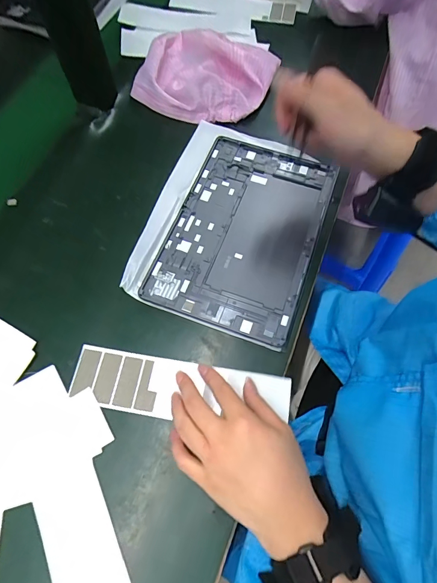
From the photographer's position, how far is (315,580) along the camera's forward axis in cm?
25.1

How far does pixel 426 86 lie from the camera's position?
1.885 ft

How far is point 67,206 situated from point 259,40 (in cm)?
44.3

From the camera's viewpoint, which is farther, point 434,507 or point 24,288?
point 24,288

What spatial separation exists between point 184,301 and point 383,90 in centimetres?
49.6

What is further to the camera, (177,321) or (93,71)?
(93,71)

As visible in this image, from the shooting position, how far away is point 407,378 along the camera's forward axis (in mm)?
289

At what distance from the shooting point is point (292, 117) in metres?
0.338

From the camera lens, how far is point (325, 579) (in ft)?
0.818

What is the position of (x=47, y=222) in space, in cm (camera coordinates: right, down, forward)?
(-21.3, -8.6, 44.6)

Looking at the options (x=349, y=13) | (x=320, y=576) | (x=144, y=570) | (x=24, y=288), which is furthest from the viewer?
(x=349, y=13)

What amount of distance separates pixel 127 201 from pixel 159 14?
16.73 inches

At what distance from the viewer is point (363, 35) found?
2.173 feet

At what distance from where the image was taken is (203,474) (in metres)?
0.305

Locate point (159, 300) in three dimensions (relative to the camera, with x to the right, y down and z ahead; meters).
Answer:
(-0.065, 0.010, 0.395)

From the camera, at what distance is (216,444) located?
29.7 centimetres

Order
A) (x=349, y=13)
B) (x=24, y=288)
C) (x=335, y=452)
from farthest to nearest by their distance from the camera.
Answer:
1. (x=349, y=13)
2. (x=24, y=288)
3. (x=335, y=452)

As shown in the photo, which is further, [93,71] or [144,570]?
[93,71]

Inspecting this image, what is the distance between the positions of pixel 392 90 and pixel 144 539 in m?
0.701

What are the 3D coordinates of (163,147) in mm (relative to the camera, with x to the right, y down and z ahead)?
(-77, -201, 497)

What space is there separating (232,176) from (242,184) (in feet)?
0.060

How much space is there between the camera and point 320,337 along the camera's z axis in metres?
0.527

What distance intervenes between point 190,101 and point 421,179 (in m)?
0.324
